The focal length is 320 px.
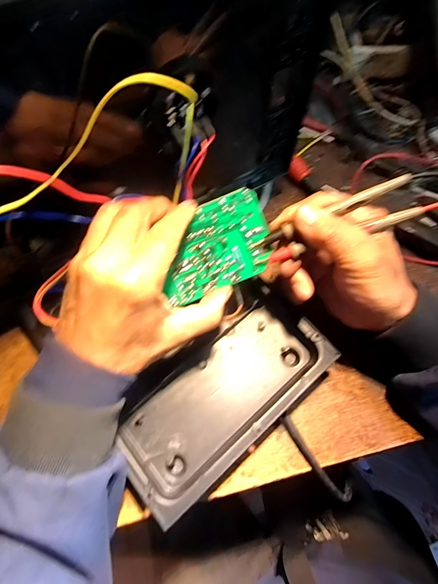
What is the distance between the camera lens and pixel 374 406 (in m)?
0.297

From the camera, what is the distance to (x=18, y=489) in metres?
0.188

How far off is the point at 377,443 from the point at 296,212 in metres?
0.219

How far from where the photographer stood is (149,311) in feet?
0.688

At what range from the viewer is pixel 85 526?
201mm

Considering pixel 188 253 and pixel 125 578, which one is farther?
pixel 125 578

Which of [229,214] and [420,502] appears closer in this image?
[229,214]

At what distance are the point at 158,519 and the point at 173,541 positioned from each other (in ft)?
1.305

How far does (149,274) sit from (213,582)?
51.5 cm

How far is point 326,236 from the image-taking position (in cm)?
22.8

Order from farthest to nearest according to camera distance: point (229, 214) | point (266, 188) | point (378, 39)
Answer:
point (378, 39) → point (266, 188) → point (229, 214)

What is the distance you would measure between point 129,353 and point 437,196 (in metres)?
0.392

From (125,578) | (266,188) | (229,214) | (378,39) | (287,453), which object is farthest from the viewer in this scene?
(125,578)

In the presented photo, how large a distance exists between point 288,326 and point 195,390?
0.107 meters

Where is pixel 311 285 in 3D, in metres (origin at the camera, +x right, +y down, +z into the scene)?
(0.075, -0.005, 0.258)

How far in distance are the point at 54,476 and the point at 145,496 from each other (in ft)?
0.242

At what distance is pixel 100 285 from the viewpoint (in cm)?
19.8

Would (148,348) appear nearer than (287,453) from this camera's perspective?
Yes

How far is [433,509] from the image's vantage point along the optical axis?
2.984 feet

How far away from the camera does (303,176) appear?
37.8 centimetres

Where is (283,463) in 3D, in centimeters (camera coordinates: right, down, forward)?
(5.7, 15.0, 27.9)

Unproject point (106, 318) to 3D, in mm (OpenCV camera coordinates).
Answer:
(-71, 17, 202)

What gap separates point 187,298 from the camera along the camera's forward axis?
0.868 feet
